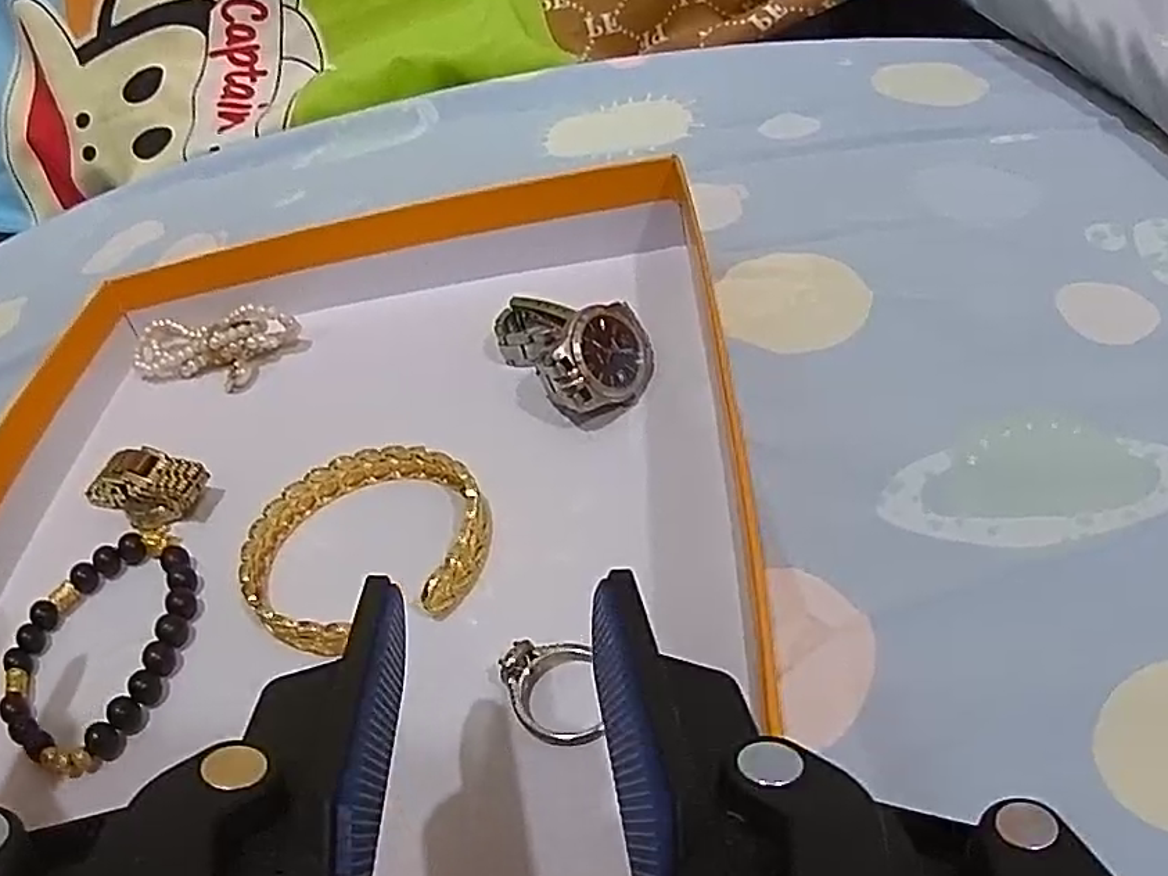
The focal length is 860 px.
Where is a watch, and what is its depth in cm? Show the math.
Pixel: (596, 358)
Edges: (570, 416), (576, 309)
Size in the image = sqrt((576 - 570)^2 + (416 - 309)^2) = 107 px
Physical size ≈ 2.6 cm
Distance = focal length * physical size / size in the image = 860 * 2.6 / 107 = 20.9 cm
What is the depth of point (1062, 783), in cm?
10.9
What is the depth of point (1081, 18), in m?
0.264
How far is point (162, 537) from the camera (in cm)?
21.1
